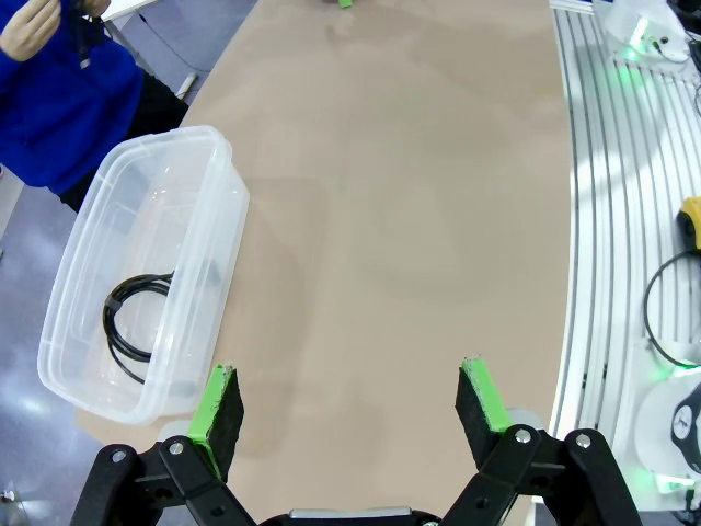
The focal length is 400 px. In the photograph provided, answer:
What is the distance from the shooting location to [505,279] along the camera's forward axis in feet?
1.275

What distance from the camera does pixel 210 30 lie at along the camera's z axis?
2.292 meters

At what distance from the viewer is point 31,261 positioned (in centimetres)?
203.1

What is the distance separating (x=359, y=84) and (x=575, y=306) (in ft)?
1.453

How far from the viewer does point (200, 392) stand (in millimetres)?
412

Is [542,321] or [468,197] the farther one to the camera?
[468,197]

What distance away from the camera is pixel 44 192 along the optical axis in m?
2.261

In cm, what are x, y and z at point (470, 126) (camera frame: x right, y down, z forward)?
(15.4, -18.2, 46.5)

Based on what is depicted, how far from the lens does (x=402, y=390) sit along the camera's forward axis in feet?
1.233

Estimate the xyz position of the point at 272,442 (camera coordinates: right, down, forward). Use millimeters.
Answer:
(-81, 181, 387)

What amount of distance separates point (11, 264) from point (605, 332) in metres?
3.243

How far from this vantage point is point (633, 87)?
58.6 cm

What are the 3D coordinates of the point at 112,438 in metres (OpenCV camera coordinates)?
(-0.320, 0.228, 0.435)

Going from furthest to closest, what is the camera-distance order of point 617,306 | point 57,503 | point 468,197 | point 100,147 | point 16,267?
point 16,267, point 57,503, point 100,147, point 617,306, point 468,197

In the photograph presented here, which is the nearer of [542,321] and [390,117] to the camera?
[542,321]

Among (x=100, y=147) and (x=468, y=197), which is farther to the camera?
(x=100, y=147)

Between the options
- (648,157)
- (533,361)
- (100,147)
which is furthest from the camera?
(100,147)

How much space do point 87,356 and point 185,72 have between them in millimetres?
2294

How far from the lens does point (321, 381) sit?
1.306ft

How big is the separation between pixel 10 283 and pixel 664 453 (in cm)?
325.5

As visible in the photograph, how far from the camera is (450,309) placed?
0.393 meters

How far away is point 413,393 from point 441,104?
0.366 metres

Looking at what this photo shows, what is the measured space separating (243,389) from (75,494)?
1831mm
